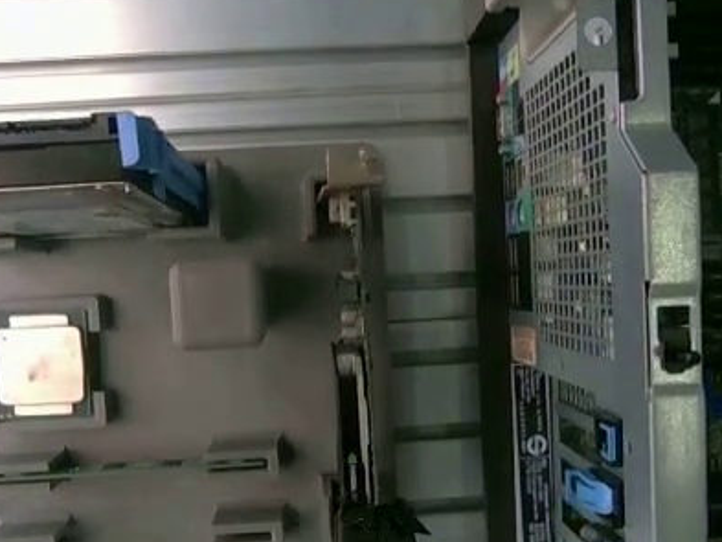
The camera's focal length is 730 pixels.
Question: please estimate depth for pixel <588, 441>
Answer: 31.5 cm

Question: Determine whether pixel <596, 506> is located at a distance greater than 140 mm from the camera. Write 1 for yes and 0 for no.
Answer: 1

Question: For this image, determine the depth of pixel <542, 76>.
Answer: 30.2 cm

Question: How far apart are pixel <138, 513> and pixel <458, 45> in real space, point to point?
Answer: 29.4 cm

